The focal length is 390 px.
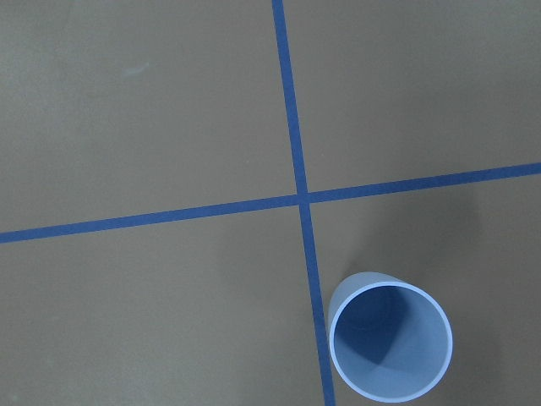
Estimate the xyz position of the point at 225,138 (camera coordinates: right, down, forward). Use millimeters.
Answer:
(-43, -63, 369)

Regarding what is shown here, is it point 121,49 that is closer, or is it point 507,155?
point 507,155

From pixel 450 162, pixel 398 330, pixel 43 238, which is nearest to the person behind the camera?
pixel 398 330

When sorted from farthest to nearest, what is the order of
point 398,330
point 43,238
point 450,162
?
point 43,238, point 450,162, point 398,330

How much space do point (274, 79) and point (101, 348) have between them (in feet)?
0.998

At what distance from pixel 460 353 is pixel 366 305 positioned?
0.310ft

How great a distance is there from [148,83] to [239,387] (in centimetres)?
30.0

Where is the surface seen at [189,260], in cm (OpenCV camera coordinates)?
(-7.7, 5.2, 37.1)

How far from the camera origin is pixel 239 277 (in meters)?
0.368

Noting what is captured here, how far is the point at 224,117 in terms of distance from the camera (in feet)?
1.211

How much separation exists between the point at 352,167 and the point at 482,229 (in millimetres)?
129

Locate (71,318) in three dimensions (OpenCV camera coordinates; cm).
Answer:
(-19.3, 10.9, 37.9)

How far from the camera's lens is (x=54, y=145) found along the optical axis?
380 millimetres

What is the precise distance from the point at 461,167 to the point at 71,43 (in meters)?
0.385

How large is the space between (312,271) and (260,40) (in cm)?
22.1

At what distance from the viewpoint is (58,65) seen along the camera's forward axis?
38.0 centimetres

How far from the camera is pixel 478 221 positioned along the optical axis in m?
0.354

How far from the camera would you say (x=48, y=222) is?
38.0cm

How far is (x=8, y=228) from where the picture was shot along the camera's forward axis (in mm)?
383

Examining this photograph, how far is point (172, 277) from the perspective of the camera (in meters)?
0.372

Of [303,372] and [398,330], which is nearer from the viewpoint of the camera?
[398,330]

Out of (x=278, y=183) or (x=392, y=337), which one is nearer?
(x=392, y=337)

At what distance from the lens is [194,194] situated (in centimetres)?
37.1
